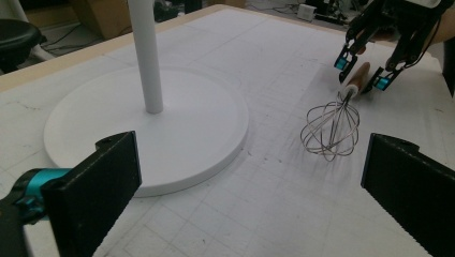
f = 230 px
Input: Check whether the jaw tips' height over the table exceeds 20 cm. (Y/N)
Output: N
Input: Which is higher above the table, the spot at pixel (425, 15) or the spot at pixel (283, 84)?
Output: The spot at pixel (425, 15)
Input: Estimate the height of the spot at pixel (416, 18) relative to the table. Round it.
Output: 11 cm
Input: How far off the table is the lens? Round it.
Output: 17 cm
